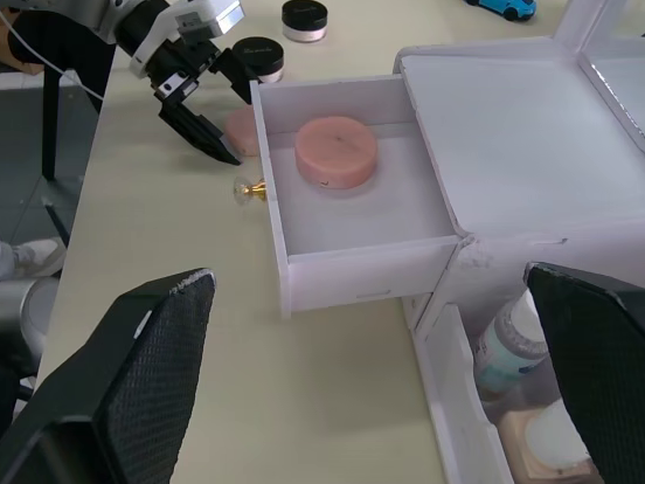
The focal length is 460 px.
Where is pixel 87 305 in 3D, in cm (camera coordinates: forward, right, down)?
(31.1, -16.0, 4.3)

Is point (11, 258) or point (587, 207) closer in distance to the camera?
point (587, 207)

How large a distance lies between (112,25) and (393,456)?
1.237ft

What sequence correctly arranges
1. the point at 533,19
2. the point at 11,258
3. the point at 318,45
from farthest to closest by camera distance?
the point at 11,258 > the point at 533,19 > the point at 318,45

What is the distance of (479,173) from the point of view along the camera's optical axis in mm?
247

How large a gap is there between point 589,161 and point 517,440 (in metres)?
0.160

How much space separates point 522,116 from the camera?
0.282 metres

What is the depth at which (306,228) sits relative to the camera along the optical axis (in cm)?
27.2

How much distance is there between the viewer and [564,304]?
0.088 m

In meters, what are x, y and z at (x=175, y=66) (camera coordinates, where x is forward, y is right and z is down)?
(0.361, -0.116, -0.138)

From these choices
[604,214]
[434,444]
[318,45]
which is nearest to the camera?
[604,214]

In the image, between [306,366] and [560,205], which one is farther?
[306,366]

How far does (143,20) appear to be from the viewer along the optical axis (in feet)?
1.178

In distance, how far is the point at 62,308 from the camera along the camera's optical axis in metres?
0.308

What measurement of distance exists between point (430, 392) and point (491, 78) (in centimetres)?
20.9

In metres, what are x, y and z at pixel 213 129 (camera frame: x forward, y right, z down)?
(0.376, -0.090, -0.092)

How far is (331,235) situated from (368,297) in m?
0.043

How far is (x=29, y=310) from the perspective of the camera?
42.1 cm

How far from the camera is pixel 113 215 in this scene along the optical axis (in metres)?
0.359

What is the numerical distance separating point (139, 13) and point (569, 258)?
353mm

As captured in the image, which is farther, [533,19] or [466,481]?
[533,19]

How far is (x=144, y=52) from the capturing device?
1.178 feet

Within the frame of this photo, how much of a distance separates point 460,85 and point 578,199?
10.7 cm
